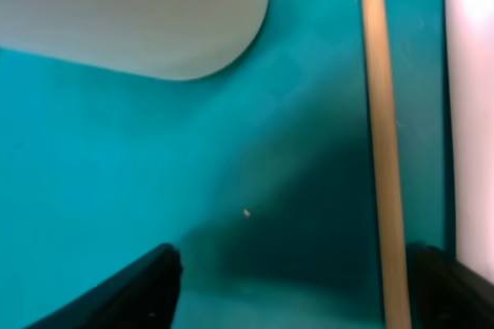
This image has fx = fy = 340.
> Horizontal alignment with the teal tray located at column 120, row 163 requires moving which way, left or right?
That's left.
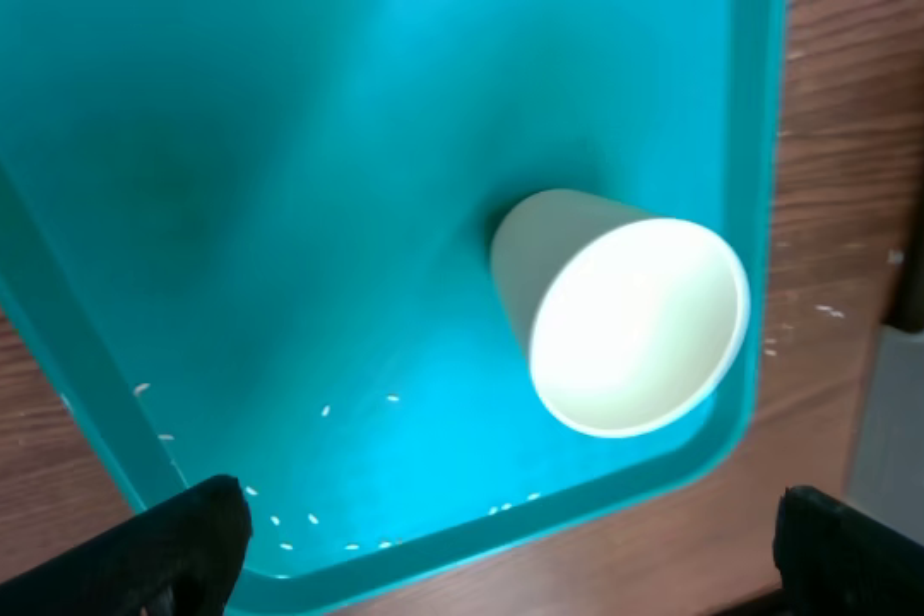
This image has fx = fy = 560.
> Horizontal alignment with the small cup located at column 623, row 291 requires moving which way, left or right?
That's right.
